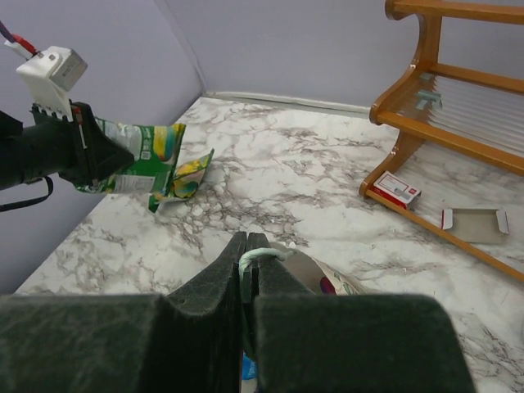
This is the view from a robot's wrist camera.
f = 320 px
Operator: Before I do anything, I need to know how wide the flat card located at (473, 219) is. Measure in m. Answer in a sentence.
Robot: I'd put it at 0.052 meters.
